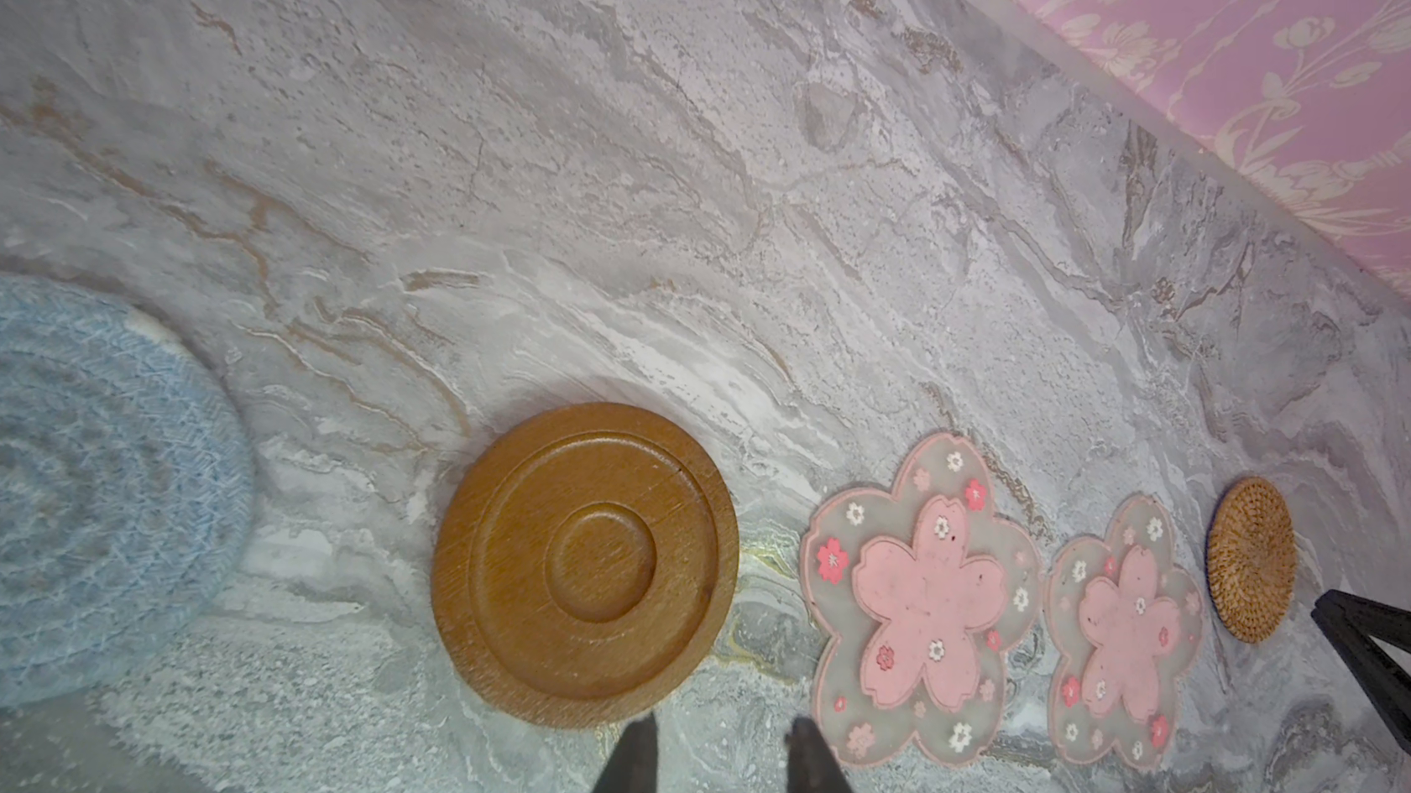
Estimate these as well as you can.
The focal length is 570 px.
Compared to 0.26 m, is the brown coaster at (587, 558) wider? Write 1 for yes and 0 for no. 0
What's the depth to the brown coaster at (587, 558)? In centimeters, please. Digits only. 20.8
